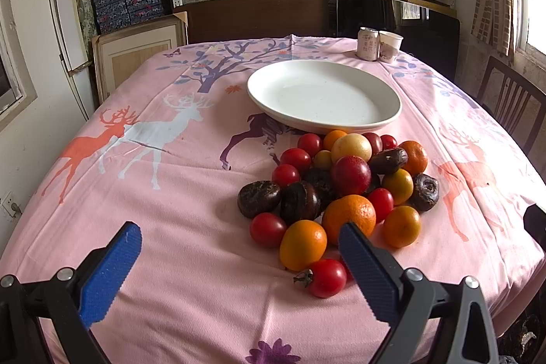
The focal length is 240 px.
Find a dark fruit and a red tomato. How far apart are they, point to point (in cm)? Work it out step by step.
Dark fruit: pixel (258, 197), depth: about 20.8 cm
Red tomato: pixel (267, 228), depth: about 18.5 cm
Offset across the image: about 2.3 cm
Depth offset = 20.8 - 18.5 = 2.3 cm
Distance = sqrt(offset across the image^2 + depth offset^2) = sqrt(2.3^2 + 2.3^2) = 3.3 cm
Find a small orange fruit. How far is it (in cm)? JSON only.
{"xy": [401, 227], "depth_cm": 16.0}
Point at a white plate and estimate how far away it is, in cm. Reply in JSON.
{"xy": [308, 95], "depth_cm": 39.4}
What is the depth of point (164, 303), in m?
0.15
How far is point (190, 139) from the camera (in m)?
0.33
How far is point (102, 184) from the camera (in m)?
0.26
